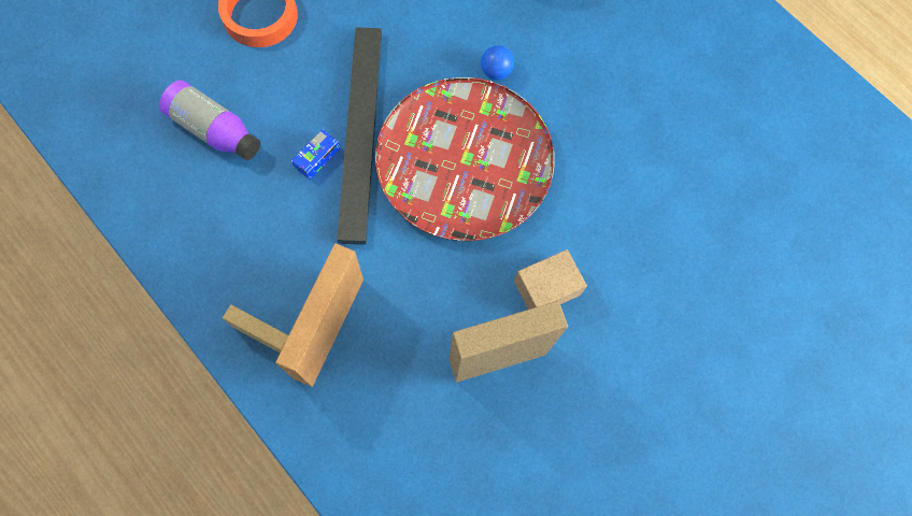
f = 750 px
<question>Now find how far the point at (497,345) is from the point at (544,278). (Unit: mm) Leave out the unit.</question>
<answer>161</answer>
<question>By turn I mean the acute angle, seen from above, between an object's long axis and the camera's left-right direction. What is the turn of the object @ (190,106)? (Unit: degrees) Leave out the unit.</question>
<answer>35</answer>
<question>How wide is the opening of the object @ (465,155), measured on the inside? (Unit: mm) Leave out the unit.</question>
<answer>217</answer>
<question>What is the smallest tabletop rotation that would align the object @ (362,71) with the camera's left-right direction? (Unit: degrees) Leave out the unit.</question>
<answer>88</answer>
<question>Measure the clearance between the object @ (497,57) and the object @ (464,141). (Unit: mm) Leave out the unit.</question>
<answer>6</answer>
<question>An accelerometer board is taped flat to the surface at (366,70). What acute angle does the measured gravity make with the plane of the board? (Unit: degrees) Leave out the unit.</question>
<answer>90</answer>
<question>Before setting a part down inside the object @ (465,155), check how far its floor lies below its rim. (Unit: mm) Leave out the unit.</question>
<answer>16</answer>
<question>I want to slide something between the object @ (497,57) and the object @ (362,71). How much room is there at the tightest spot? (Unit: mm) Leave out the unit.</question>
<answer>131</answer>
